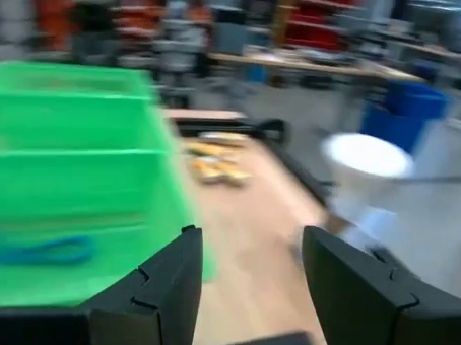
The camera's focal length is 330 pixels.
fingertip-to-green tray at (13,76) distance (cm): 35.2
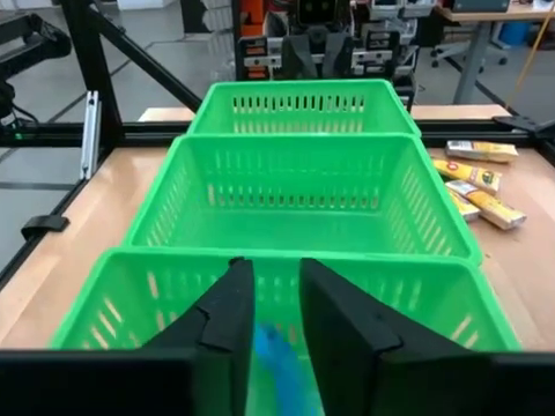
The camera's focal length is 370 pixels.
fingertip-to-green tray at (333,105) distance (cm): 25.5
